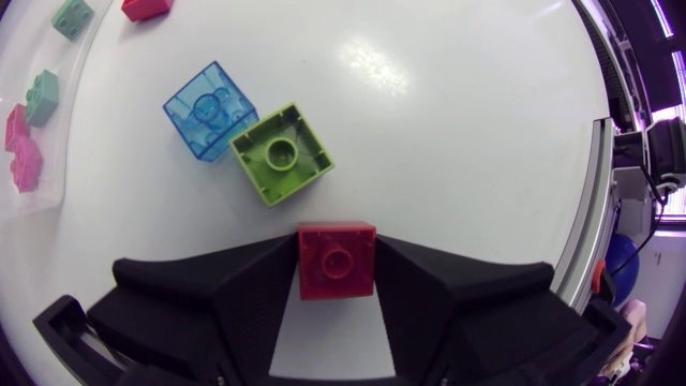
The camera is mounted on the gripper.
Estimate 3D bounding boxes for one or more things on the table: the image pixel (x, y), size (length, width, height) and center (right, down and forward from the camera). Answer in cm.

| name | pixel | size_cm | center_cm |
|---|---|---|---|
| green toy block | [281, 153] | [3.3, 3.2, 2.2] | [-2.7, -1.6, 10.2] |

